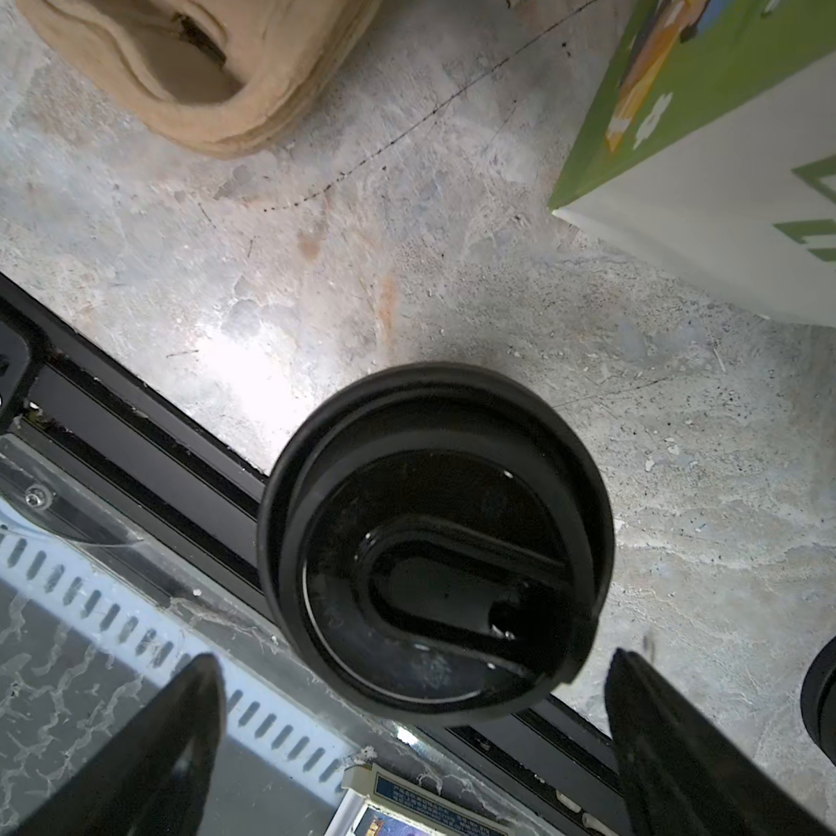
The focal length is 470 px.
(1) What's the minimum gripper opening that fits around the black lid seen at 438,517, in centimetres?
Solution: 8.5 centimetres
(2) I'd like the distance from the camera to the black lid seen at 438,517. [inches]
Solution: 4.0 inches
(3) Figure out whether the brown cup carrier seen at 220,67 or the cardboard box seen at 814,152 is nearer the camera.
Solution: the cardboard box
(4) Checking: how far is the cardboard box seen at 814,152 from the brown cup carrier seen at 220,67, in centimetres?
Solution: 18.6 centimetres
